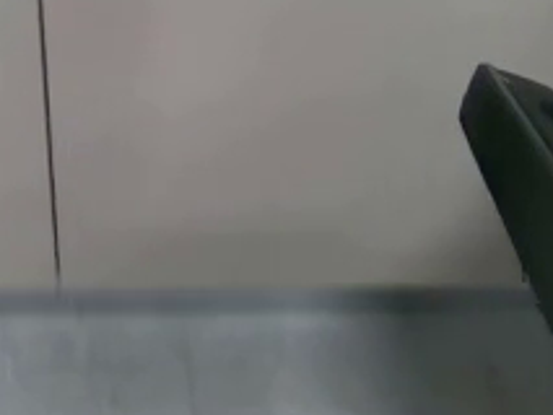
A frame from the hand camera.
The distance from the camera to pixel (421,159) comes out to 28 in.
The actual distance between pixel (421,159) and pixel (401,224) is close to 3 in.
Between pixel (141,309) and pixel (445,97), the lens is nearest to pixel (445,97).
Along the camera's viewing axis, pixel (188,120) is 25 in out.
Along the camera's viewing axis, pixel (362,374) is 35 in out.
